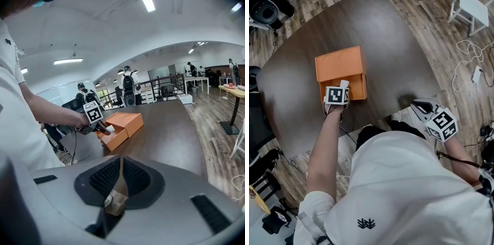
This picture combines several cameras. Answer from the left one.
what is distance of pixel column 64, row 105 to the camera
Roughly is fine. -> 38 inches
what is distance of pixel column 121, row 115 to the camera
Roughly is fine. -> 21 inches
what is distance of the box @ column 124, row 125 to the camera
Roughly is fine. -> 15 inches
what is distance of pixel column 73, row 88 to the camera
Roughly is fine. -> 134 inches
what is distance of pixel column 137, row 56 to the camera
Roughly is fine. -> 103 inches
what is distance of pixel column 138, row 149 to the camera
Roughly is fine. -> 12 inches
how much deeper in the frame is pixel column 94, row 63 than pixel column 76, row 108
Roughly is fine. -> 94 inches
